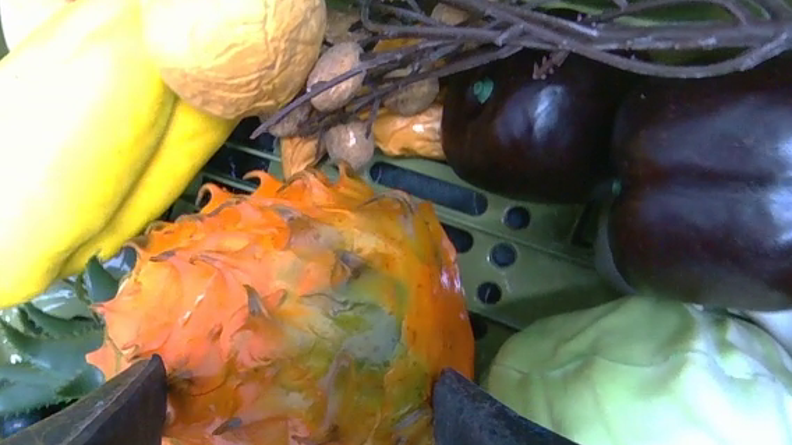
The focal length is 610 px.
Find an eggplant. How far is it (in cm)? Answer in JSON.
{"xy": [755, 219], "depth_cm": 12.4}
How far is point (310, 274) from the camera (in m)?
0.14
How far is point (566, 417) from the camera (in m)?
0.15
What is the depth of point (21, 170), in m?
0.18
